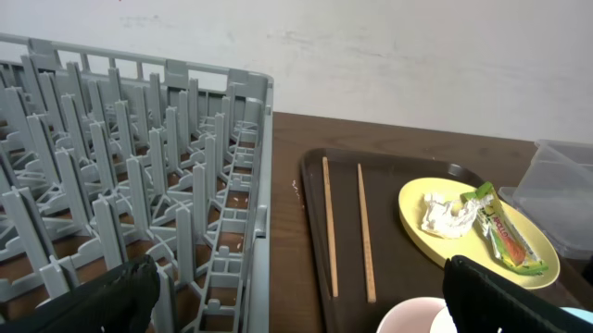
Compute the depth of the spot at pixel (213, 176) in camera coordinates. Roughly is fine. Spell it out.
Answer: Thirty-two centimetres.
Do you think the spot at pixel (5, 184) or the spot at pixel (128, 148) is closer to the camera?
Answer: The spot at pixel (5, 184).
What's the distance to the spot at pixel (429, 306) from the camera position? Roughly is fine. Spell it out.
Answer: Twenty-three centimetres.
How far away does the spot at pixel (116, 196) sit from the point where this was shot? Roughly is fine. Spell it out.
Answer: Thirty-one centimetres.
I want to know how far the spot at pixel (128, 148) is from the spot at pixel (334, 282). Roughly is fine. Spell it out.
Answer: Twenty-eight centimetres.
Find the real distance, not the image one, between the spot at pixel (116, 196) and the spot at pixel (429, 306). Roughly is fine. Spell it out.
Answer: Thirty-one centimetres.
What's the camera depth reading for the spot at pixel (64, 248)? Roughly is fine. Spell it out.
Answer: Twenty-six centimetres.
